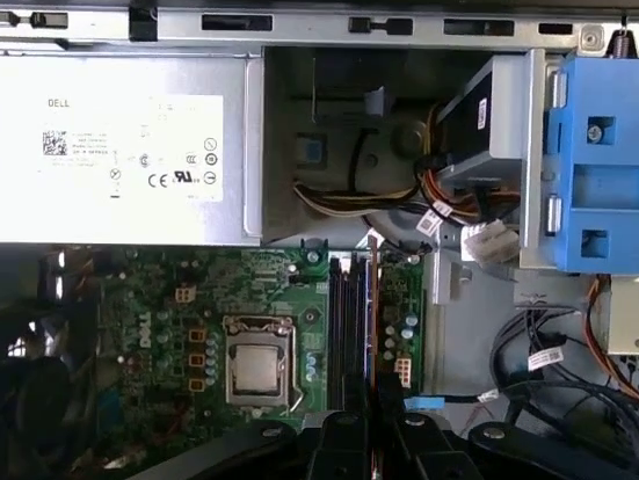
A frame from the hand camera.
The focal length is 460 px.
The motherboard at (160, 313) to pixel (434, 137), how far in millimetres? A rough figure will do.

~226 mm

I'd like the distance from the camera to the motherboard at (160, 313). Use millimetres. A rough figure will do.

~332 mm

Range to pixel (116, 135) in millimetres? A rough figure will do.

~190 mm

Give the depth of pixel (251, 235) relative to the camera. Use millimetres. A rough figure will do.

~190 mm

